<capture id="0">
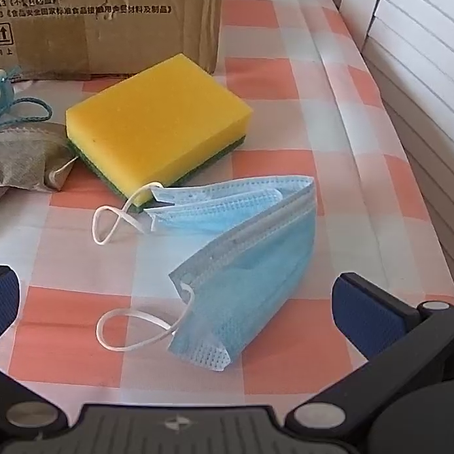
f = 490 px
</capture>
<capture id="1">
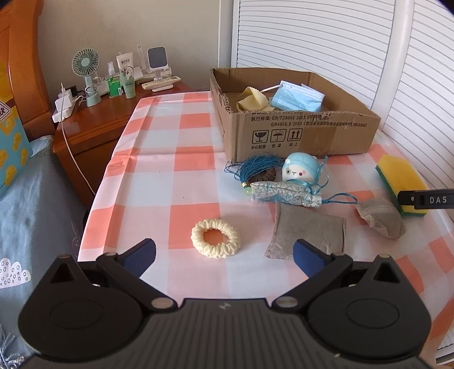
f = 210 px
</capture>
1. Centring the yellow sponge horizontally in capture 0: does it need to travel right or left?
Right
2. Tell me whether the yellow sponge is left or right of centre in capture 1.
Right
